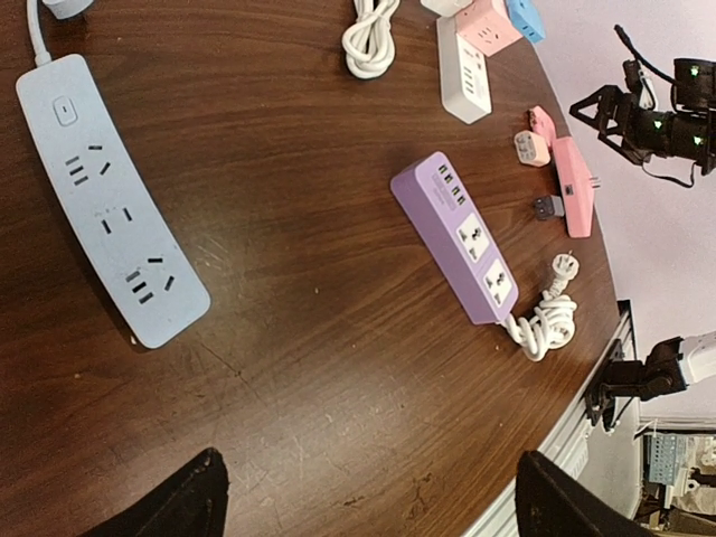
**Which side of the pink socket cube @ [486, 27] are the gripper jaws on in the image, right or left?**
Left.

**For moving the purple power strip to the pink socket cube @ [486, 27], state the direction in the image: up or down.**
Up.

**In this image, should the gripper shift left or right to widen the gap between itself and the purple power strip?**
Left.

